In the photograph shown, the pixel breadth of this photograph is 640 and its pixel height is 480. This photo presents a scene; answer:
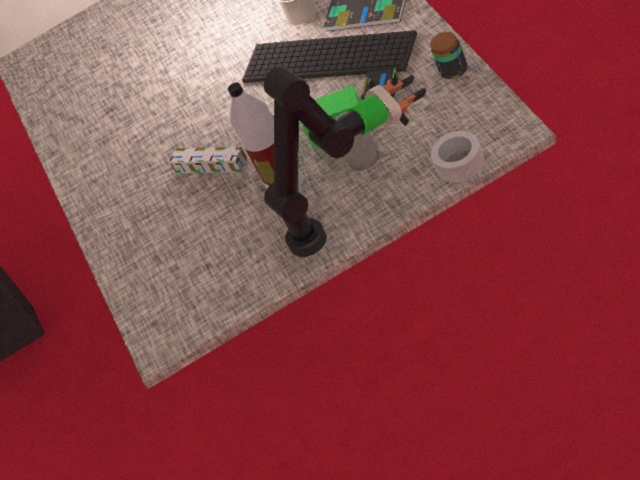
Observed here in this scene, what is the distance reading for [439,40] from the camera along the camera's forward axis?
3268mm

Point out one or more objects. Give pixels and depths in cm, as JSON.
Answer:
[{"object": "jar", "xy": [448, 55], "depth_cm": 325.4}, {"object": "box", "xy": [208, 160], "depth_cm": 336.2}]

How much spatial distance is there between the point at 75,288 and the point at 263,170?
4.094 feet

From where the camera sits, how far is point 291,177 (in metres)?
2.976

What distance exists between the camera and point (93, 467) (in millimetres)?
3775

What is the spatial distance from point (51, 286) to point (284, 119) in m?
1.619

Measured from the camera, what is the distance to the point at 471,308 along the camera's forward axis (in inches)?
144.99

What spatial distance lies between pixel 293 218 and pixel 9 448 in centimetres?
135.1

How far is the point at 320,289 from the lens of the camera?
3.906 m

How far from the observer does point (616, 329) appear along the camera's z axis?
3.486 meters

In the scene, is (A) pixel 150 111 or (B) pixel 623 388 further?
(A) pixel 150 111

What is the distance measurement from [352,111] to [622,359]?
96.3 centimetres

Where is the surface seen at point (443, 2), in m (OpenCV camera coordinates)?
(0.389, -0.749, 4.515)

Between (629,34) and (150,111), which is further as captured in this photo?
(629,34)

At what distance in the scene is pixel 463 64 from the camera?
3292 mm

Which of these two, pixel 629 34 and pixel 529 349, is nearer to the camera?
pixel 529 349

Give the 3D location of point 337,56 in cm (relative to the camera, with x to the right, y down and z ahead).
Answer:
(4.3, -44.6, 348.3)

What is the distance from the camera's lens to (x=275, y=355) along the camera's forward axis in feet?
12.496
